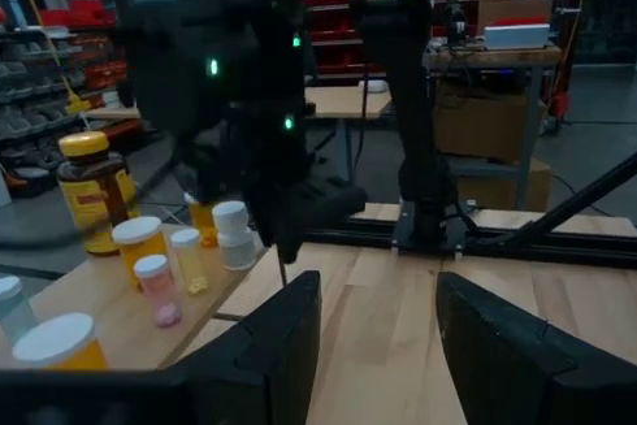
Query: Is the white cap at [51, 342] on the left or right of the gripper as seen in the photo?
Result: left
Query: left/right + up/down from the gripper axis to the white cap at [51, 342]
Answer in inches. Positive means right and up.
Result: (-8, -4)
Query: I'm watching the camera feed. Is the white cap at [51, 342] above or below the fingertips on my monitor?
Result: below
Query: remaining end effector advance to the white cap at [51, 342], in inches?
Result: 5
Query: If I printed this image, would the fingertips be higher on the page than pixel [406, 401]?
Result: yes
